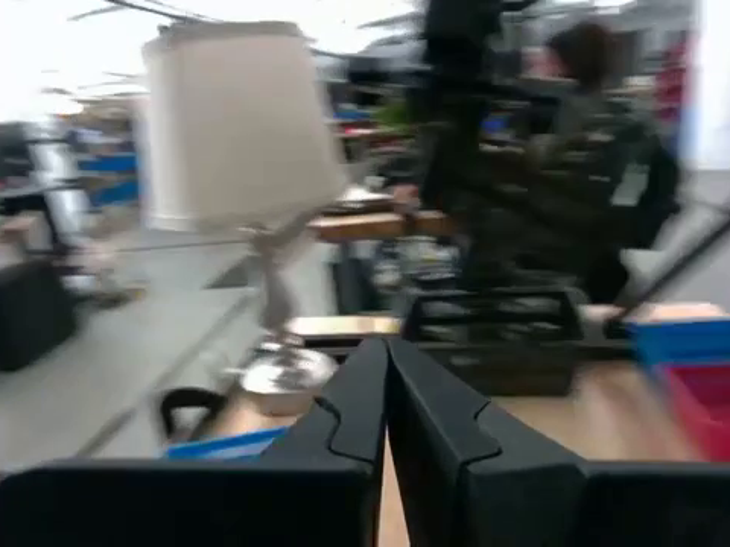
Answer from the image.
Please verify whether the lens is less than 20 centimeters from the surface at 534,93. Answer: nope
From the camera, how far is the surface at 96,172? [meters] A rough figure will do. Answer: 4.46
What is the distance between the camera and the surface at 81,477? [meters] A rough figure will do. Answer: 0.03
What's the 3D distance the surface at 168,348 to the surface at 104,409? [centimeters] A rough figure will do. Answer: 66
